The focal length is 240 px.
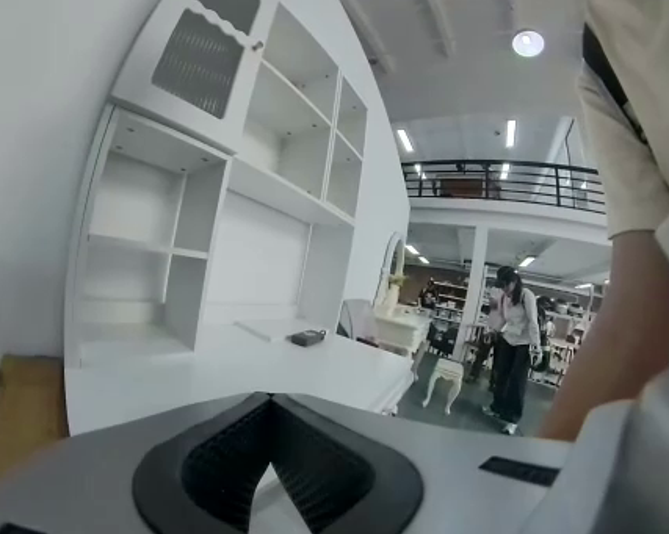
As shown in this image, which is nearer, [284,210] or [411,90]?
[284,210]

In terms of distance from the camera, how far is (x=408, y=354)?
1908 mm

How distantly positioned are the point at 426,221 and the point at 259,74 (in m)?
4.587

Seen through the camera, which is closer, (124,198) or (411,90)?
(124,198)

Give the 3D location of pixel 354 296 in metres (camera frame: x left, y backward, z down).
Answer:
(-0.159, -1.837, 0.227)

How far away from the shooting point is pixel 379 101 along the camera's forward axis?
1.950 metres

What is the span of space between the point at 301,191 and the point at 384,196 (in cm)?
155.5

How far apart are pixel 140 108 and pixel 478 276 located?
491.1cm

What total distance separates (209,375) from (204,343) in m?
0.181

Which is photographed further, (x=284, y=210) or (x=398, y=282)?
(x=398, y=282)

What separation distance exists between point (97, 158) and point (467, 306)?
4953mm

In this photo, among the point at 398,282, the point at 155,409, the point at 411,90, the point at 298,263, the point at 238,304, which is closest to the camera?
the point at 155,409

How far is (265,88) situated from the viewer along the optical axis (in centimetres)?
64.8

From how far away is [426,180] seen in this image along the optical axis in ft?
16.256

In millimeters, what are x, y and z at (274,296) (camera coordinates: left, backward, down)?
(271, -1059, 139)

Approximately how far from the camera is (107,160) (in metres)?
0.403

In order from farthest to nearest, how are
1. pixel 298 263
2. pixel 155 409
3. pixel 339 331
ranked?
pixel 339 331
pixel 298 263
pixel 155 409

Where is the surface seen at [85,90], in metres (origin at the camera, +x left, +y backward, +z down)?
(0.598, -0.304, -0.486)

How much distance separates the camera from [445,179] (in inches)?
190.32

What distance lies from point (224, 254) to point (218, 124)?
0.474 metres

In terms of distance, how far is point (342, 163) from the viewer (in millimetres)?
1148

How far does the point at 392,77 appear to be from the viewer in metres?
4.732

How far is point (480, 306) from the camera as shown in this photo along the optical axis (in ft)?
13.886
